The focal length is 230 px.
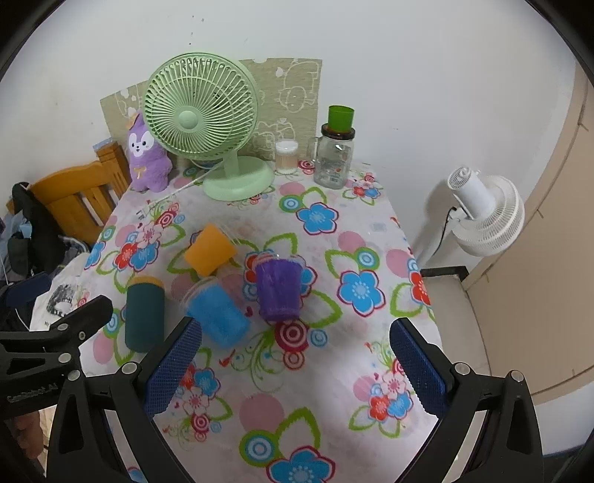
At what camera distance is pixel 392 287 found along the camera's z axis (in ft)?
1.192

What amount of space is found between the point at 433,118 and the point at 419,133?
0.068m

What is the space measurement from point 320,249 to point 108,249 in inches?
18.72

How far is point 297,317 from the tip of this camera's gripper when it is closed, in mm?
206

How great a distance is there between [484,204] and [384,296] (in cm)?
48.5

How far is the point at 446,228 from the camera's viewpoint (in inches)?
24.51

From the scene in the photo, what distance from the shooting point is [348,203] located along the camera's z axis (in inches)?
19.24

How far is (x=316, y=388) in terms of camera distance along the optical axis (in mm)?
267

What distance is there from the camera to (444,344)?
3.253ft

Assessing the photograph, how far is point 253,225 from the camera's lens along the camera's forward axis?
0.441 metres

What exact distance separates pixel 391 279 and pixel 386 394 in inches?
7.70

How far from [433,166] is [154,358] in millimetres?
825

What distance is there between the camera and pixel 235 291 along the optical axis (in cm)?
35.3

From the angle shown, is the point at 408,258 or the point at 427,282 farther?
the point at 427,282

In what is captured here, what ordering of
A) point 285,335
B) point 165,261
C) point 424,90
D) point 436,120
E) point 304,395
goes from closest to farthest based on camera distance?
1. point 304,395
2. point 285,335
3. point 165,261
4. point 424,90
5. point 436,120

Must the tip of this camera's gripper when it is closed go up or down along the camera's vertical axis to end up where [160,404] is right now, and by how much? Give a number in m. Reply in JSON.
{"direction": "down", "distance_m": 0.021}

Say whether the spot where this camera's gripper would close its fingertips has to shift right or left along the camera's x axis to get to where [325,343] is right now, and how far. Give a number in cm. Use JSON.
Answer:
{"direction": "right", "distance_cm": 4.2}

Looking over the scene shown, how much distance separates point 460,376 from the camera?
0.189 feet

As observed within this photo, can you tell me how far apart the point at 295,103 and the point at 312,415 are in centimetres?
62.4

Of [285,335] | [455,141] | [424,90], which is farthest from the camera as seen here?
[455,141]

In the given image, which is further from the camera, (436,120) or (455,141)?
(455,141)

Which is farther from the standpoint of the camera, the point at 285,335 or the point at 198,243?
the point at 198,243

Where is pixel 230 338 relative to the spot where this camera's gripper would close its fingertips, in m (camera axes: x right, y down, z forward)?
(-0.082, 0.069, 0.136)

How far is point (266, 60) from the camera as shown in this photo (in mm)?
378

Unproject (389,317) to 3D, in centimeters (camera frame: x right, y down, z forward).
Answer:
(14.9, 10.1, 33.0)

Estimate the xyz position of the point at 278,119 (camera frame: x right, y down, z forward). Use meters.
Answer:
(-0.043, -0.341, 0.507)

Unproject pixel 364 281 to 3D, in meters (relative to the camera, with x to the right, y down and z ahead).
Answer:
(0.116, 0.045, 0.371)
